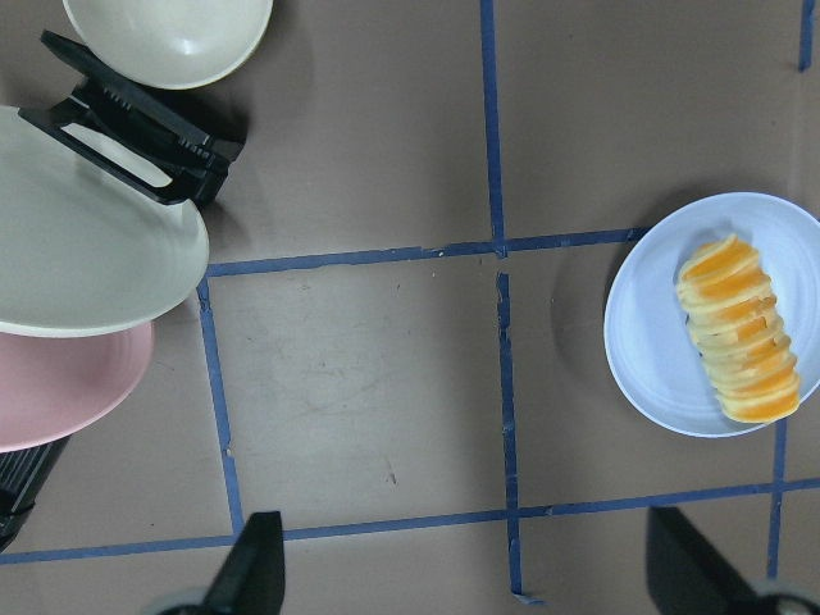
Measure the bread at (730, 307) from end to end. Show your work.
Actual size ≈ 14.8 cm
Opposite edges: (709, 243), (767, 421)
Size in the image = √((767 - 709)² + (421 - 243)²) = 187 px
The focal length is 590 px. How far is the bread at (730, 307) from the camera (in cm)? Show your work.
Distance from the camera = focal length · actual size / size in the image = 590 · 14.8 / 187 = 46.7 cm
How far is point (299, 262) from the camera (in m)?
0.474
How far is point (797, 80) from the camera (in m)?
0.460
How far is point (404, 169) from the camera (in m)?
0.462
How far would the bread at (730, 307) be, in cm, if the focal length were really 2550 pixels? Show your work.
Distance from the camera = focal length · actual size / size in the image = 2550 · 14.8 / 187 = 201.8 cm
